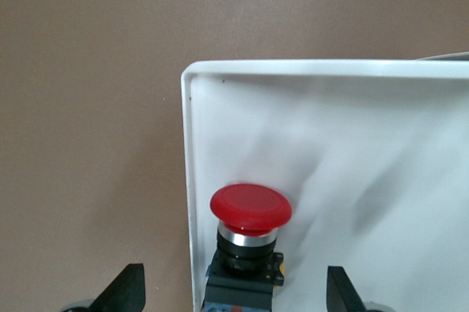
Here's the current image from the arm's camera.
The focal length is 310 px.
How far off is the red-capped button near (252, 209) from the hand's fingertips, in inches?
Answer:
1.4 in
